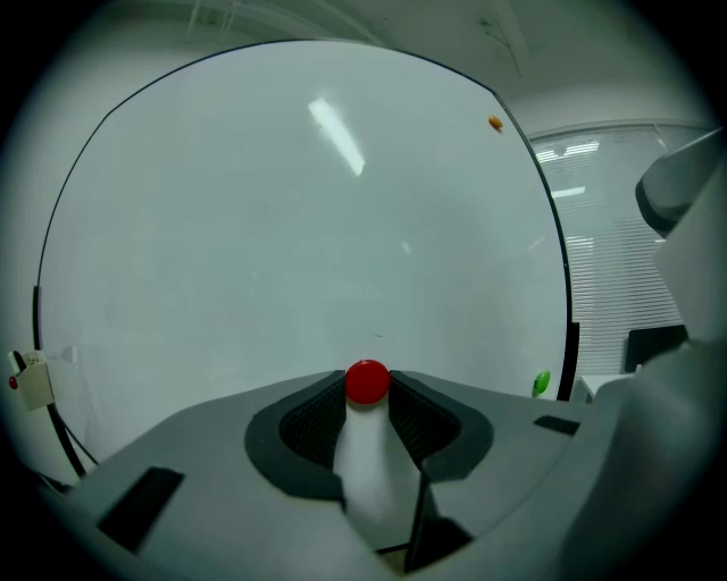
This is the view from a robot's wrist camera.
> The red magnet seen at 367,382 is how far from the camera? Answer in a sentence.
Relative to the camera, the red magnet seen at 367,382 sits at a depth of 9.6cm.
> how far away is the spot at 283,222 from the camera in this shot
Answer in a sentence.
Looking through the camera, the spot at 283,222 is about 10.7cm away.
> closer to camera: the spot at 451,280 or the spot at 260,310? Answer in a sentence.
Of the spot at 451,280 and the spot at 260,310, the shallower in depth is the spot at 260,310.
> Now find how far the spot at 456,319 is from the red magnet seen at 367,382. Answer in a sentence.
The red magnet seen at 367,382 and the spot at 456,319 are 8.3cm apart.
